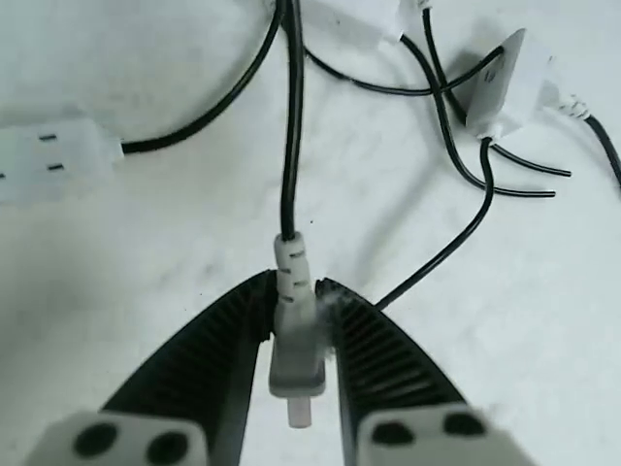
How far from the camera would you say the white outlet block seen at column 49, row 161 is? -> Roughly 17.5cm.
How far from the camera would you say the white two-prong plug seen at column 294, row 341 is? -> Roughly 12.6cm.
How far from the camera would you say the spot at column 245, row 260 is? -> Roughly 20.7cm.
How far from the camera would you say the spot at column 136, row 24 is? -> Roughly 20.0cm.
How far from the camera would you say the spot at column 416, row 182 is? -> Roughly 22.6cm.
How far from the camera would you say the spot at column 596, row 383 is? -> Roughly 24.2cm.
